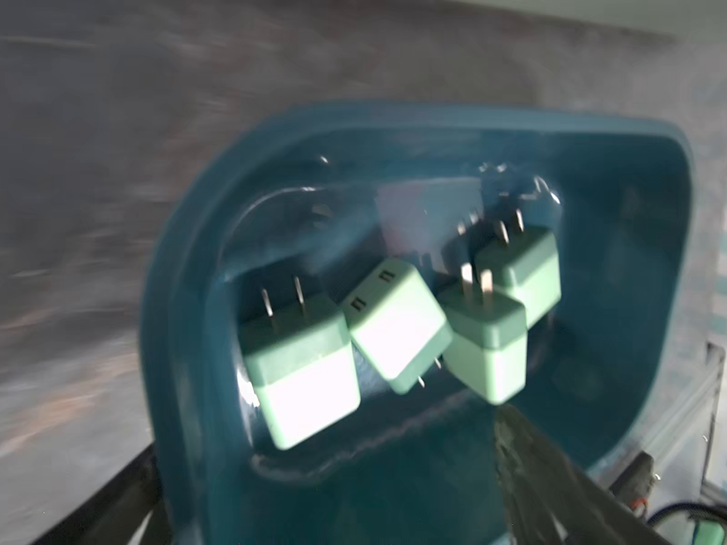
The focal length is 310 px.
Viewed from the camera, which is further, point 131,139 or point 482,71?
point 482,71

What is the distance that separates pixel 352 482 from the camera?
155 mm

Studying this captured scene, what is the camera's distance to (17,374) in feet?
0.31

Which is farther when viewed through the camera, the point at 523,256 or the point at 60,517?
the point at 523,256

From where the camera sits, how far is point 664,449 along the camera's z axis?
434mm

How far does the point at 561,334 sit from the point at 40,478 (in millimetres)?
280

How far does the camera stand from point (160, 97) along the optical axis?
98mm

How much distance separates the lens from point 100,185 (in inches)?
3.76

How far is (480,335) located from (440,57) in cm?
12.7

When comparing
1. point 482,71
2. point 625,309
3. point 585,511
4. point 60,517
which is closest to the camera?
point 585,511

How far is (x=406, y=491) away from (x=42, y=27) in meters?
0.21

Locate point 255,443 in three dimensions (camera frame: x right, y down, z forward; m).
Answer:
(-0.050, 0.072, 0.137)

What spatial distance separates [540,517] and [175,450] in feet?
0.30

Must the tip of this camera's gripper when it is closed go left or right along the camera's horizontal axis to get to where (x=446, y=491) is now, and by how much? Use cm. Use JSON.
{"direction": "right", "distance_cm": 4.6}

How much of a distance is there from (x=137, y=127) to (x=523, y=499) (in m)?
0.16

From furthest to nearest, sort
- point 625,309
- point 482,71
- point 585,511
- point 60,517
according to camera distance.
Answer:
point 625,309, point 482,71, point 60,517, point 585,511

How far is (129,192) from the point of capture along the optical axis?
0.327 ft

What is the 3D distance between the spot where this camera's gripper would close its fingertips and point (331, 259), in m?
0.07

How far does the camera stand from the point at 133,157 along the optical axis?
98mm

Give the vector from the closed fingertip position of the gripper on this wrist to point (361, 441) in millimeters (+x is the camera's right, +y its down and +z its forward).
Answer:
(4, 37, 71)

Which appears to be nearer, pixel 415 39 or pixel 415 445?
pixel 415 39

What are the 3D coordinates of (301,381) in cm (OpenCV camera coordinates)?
(-2.5, 4.0, 12.1)

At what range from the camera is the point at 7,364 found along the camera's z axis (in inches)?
3.68

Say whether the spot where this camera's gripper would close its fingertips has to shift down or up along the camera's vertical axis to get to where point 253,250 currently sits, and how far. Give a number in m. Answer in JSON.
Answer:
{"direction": "up", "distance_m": 0.057}

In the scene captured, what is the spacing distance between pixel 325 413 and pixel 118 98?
130 millimetres

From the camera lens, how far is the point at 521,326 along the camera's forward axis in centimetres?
15.9

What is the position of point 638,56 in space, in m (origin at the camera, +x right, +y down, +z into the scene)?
(0.186, -0.138, 0.216)
